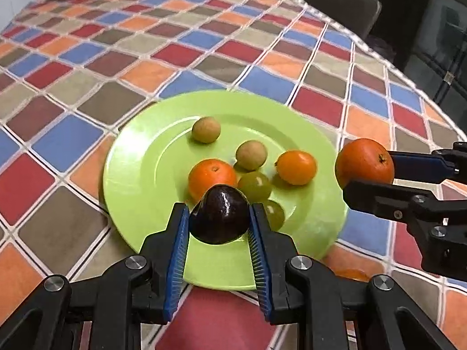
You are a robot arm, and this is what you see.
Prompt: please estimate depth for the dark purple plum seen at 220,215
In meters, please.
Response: 0.109

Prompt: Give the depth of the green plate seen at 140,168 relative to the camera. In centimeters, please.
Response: 23.5

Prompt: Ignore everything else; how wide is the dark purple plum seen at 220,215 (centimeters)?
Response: 2.4

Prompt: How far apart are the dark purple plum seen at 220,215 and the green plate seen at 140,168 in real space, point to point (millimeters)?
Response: 144

